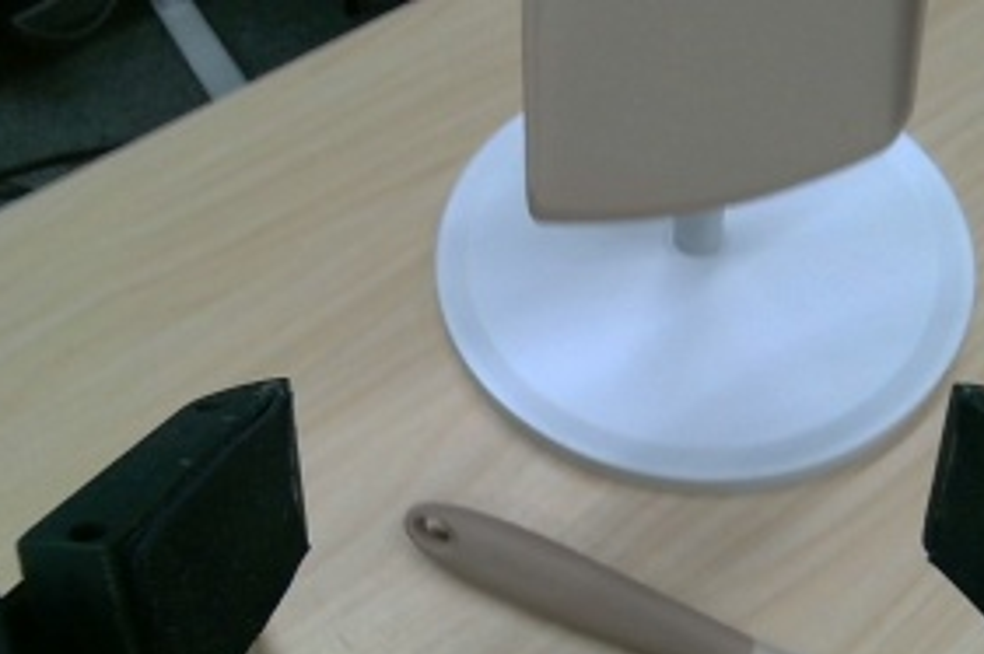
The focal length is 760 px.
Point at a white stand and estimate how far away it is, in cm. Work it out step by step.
Position in the image: (716, 368)
Edges: (440, 295), (968, 318)
Apparent size = sqrt((968 - 440)^2 + (318 - 295)^2) = 529 px
Actual size ≈ 19.7 cm
Depth = focal length * actual size / apparent size = 760 * 19.7 / 529 = 28.3 cm
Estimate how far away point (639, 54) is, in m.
0.174
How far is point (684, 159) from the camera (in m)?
0.191
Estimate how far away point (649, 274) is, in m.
0.295
